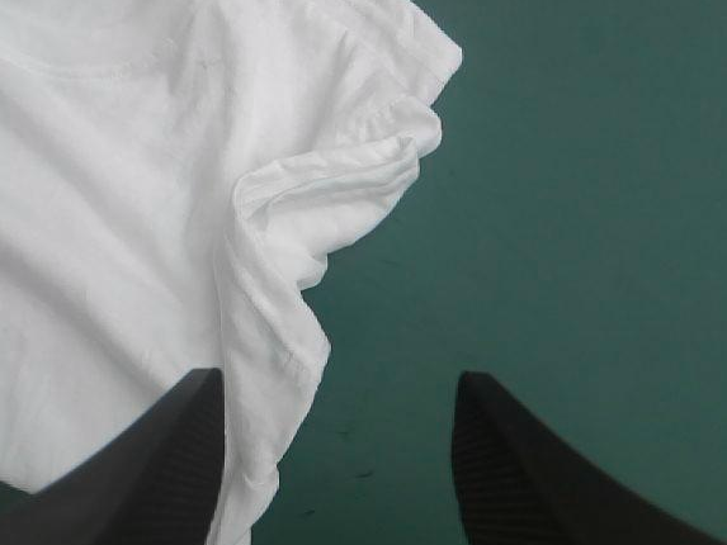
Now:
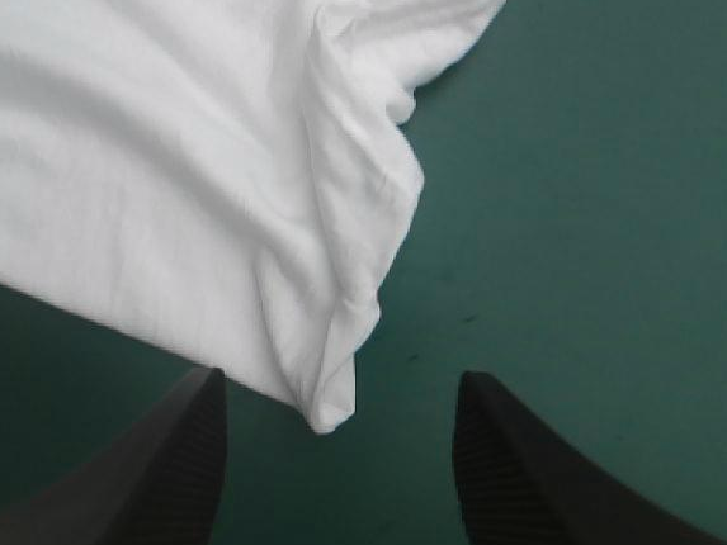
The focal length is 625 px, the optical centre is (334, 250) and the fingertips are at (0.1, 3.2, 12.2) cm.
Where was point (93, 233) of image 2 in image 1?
out of view
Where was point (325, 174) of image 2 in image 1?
[233, 345]
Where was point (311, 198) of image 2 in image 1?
[219, 358]
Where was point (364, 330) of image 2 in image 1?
[261, 505]
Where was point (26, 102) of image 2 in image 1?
out of view
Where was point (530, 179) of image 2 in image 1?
[432, 338]
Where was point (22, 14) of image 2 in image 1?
out of view
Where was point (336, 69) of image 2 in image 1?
[250, 246]
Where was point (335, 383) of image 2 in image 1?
out of view
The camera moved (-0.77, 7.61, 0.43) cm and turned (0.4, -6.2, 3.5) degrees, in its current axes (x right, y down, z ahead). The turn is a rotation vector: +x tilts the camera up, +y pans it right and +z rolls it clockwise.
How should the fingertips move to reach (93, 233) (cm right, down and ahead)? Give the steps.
In image 1: out of view, so can't triangulate
Estimated depth ≈ 29.3 cm
Right of the camera = (x − centre x) × depth / focal length = (93 − 334) × 29.3 / 625 = -11.3 cm
Down from the camera = (y − centre y) × depth / focal length = (233 − 250) × 29.3 / 625 = -0.8 cm
Offset = (right, down, depth) − fingertips = (-11.3, -0.8, 29.3) − (0.1, 3.2, 12.2) = (-11.4, -4.0, 17.1) cm
If I closed now, would that point be between the fingertips? no
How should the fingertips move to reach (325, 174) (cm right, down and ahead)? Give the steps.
In image 1: (233, 345)
Lens distortion: small
Without the rotation = (233, 345) rotated by (-0.4, 6.2, -3.5) degrees = (307, 352)
Parallax in y = 352 − 174 = 178 px
Pixels from centre = 352 − 250 = 102 px
Depth = (focal length × move down − pixels from centre × move ahead) / parallax = (625 × 7.61 − 102 × 0.43) / 178 = (4756.25 − 43.86) / 178 = 4712.39 / 178 = 26.5 cm
Right of the camera = (x − centre x) × depth / focal length = (325 − 334) × 26.5 / 625 = -0.4 cm
Down from the camera = (y − centre y) × depth / focal length = (174 − 250) × 26.5 / 625 = -3.2 cm
Offset = (right, down, depth) − fingertips = (-0.4, -3.2, 26.5) − (0.1, 3.2, 12.2) = (-0.5, -6.4, 14.3) cm
If I closed now, would that point be between the fingertips? no
